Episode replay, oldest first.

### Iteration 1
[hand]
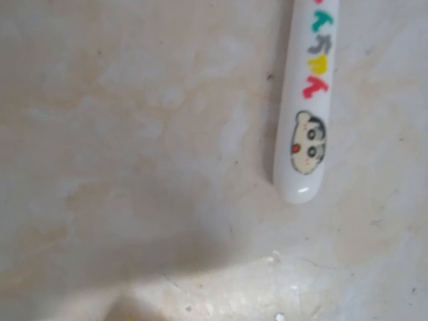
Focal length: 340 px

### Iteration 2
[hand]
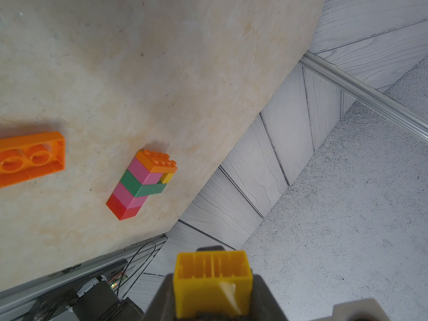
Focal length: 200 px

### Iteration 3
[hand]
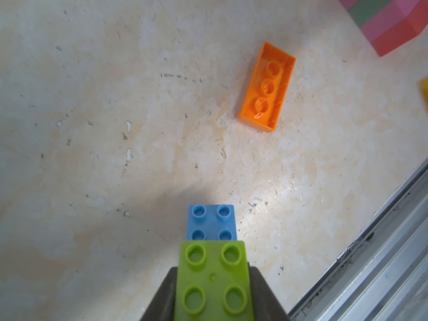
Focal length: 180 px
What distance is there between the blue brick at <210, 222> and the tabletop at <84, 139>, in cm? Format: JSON {"value_cm": 10.8}
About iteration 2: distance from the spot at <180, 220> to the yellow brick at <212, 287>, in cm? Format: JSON {"value_cm": 63.1}
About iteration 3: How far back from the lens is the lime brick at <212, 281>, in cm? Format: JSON {"value_cm": 7.2}
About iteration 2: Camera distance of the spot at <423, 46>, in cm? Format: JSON {"value_cm": 45.8}
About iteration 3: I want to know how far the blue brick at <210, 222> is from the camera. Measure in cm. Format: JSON {"value_cm": 10.5}
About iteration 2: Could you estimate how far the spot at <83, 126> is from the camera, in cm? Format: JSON {"value_cm": 17.1}
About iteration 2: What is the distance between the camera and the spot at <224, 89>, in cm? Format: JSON {"value_cm": 34.8}
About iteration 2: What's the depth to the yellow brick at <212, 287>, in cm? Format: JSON {"value_cm": 7.9}
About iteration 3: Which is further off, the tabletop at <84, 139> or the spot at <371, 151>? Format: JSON {"value": "spot at <371, 151>"}
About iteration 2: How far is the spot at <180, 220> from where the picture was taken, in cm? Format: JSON {"value_cm": 68.1}
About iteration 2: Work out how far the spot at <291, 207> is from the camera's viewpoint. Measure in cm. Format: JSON {"value_cm": 65.6}
